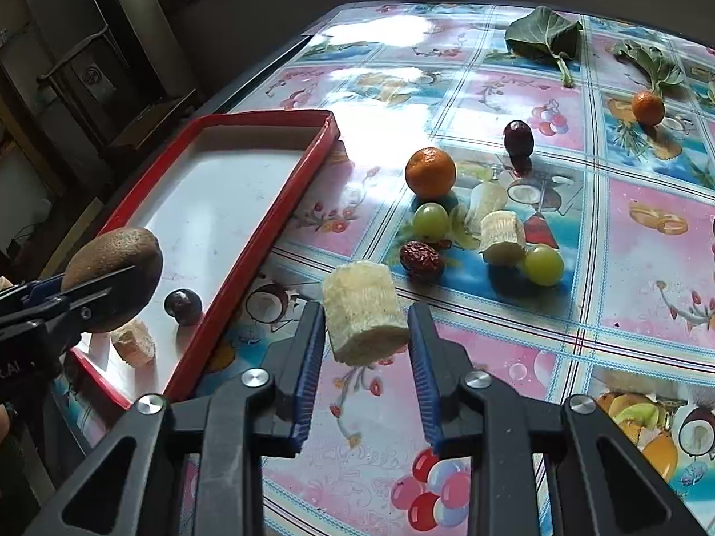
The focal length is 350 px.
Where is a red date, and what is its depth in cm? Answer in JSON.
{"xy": [421, 258], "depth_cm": 20.2}
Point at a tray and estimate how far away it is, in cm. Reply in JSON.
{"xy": [277, 226], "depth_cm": 25.1}
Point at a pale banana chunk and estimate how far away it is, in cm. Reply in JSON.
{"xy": [365, 312], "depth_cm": 10.7}
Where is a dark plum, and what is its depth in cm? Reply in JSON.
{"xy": [184, 306], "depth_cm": 21.1}
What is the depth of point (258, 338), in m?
0.211
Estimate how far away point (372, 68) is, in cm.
42.2
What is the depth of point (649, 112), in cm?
23.5
